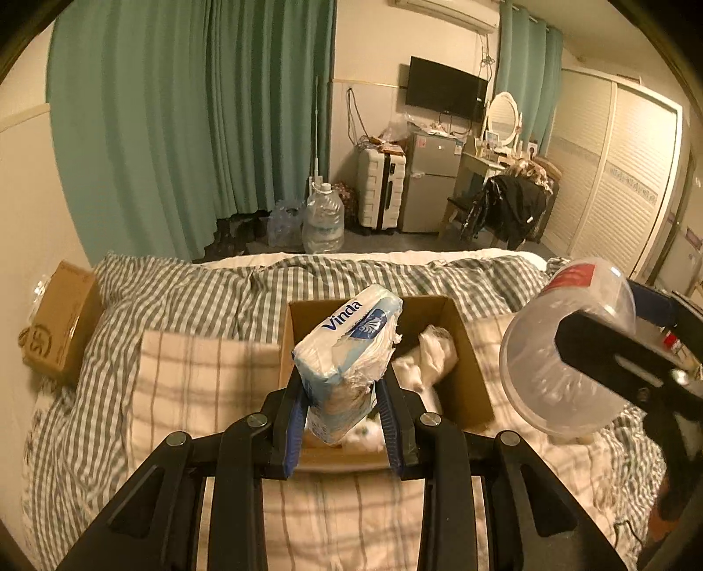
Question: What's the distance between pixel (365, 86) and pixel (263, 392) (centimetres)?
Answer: 211.5 centimetres

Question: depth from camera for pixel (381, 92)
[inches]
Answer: 62.6 inches

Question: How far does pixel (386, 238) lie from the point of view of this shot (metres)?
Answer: 1.919 metres

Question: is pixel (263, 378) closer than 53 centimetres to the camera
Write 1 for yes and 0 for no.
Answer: 1

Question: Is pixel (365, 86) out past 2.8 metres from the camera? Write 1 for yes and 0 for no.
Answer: 0

